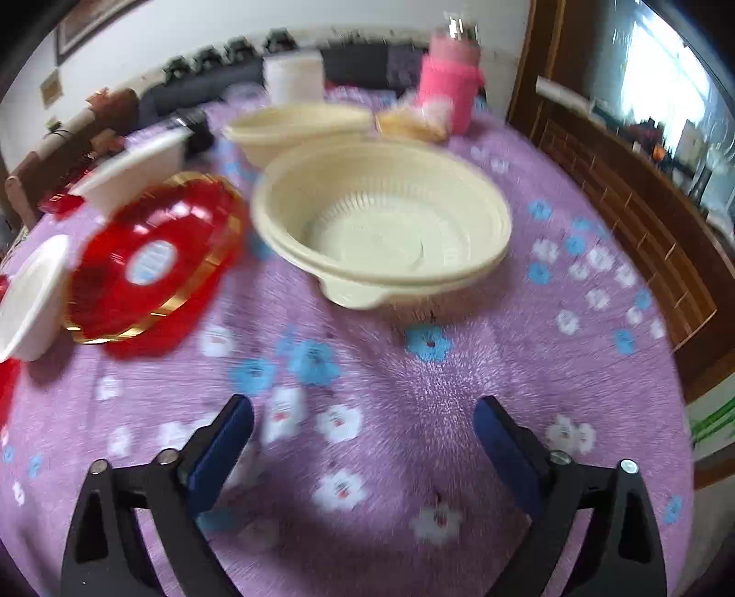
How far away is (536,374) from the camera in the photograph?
135mm

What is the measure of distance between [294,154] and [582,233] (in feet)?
0.907

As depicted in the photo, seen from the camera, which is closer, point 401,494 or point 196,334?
point 401,494

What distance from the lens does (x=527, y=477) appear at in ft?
0.209

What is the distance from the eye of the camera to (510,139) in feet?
1.071

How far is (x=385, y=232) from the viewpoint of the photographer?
0.190 meters

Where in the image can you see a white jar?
[294, 78]

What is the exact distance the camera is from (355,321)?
0.149 m

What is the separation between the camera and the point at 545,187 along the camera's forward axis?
0.252m

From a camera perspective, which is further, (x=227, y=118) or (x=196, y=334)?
(x=227, y=118)

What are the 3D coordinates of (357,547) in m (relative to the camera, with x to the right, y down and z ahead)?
(-0.002, 0.096, 0.088)

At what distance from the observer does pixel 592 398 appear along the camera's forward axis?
12.5 centimetres

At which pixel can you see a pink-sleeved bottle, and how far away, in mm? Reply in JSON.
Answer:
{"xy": [452, 87], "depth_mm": 250}

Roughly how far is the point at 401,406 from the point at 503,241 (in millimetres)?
102

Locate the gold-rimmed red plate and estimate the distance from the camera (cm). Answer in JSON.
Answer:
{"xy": [156, 257], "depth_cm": 17.4}

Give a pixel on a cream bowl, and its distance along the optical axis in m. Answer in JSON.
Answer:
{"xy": [381, 230], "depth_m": 0.191}

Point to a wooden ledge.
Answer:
(642, 230)

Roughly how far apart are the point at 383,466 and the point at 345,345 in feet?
0.204

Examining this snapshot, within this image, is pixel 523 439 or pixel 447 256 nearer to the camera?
pixel 523 439

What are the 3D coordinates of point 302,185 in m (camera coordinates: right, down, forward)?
(-0.042, -0.090, 0.175)

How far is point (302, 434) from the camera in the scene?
11.6 cm

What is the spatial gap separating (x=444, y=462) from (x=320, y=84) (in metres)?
0.454
